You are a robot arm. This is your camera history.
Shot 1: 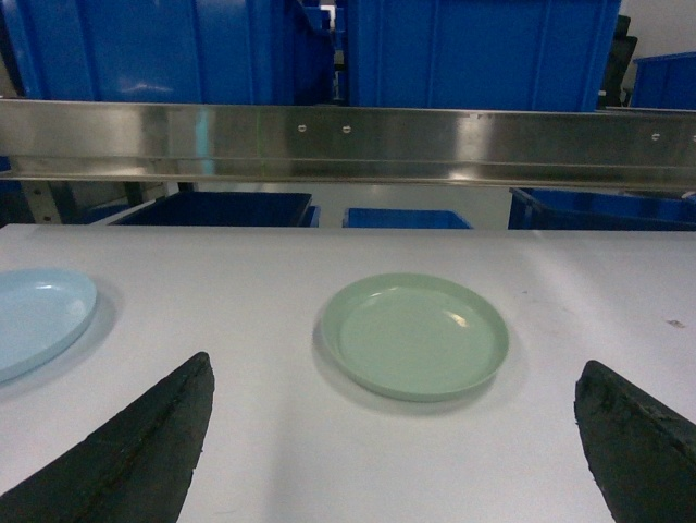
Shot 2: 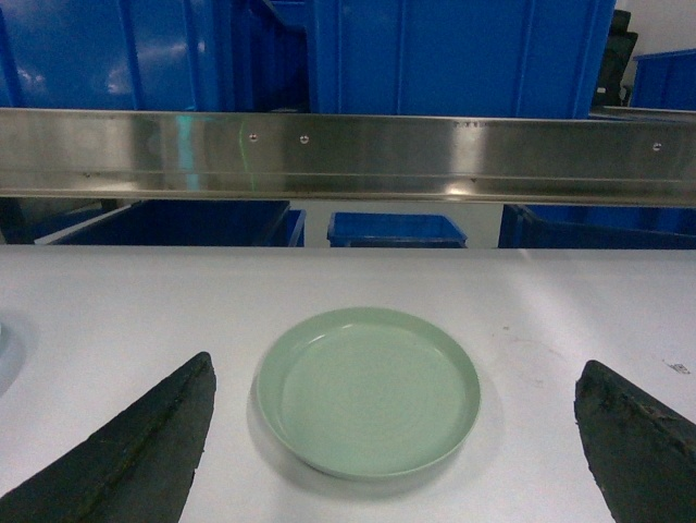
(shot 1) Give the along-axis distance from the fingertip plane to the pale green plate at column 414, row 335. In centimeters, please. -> Estimated 27.6cm.
